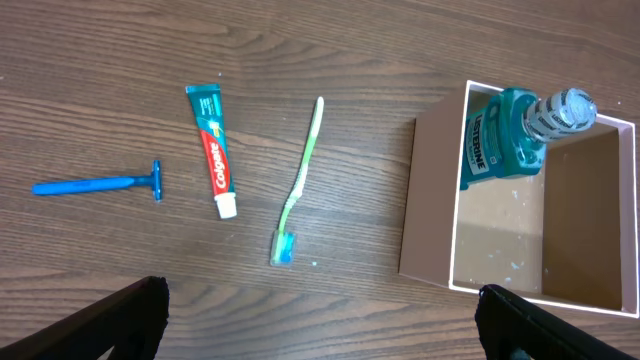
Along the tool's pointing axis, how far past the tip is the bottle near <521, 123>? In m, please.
0.178
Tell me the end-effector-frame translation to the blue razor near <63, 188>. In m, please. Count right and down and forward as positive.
-0.240, +0.066, +0.195
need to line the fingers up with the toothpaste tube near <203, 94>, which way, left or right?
left
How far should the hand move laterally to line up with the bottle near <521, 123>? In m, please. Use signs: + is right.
+0.158
